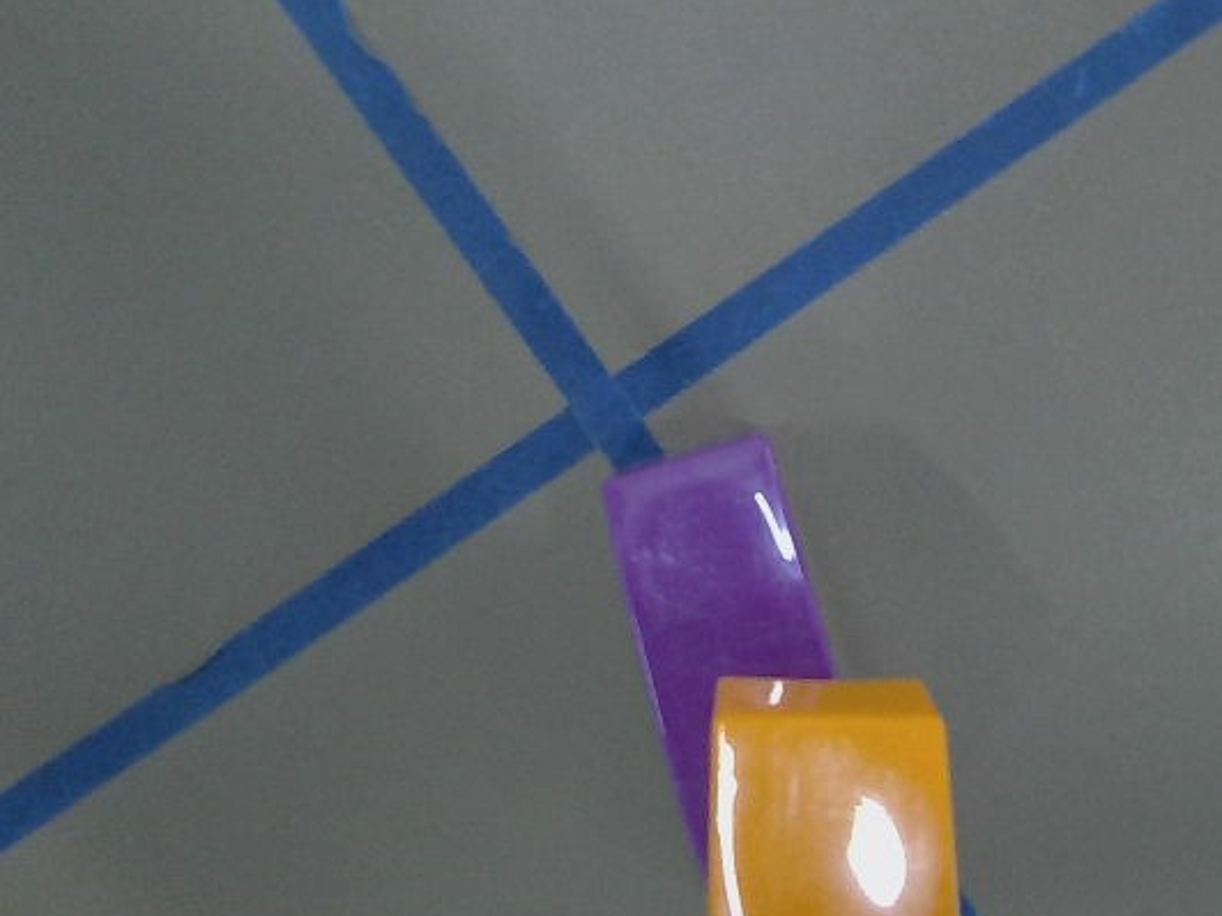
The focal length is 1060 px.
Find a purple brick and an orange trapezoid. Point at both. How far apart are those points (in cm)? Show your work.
Purple brick: pixel (716, 581), depth ≈ 17.5 cm
Orange trapezoid: pixel (829, 831), depth ≈ 13.3 cm
Offset across the image ≈ 2.9 cm
Depth offset = 17.5 - 13.3 = 4.2 cm
Total distance = √(offset across the image² + depth offset²) = √(2.9² + 4.2²) = 5.1 cm
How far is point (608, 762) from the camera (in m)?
0.211
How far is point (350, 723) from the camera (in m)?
0.211
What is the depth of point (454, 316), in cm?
20.5
